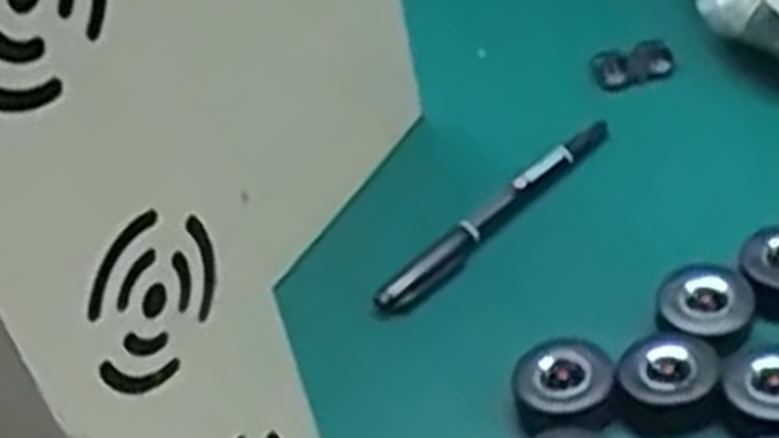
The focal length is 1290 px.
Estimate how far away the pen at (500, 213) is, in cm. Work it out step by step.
Opposite edges: (378, 313), (603, 122)
Real size across the line of sight ≈ 12.6 cm
Apparent size = √((603 − 378)² + (313 − 122)²) = 295 px
Depth = focal length × real size ÷ apparent size = 1290 × 12.6 ÷ 295 = 55.1 cm
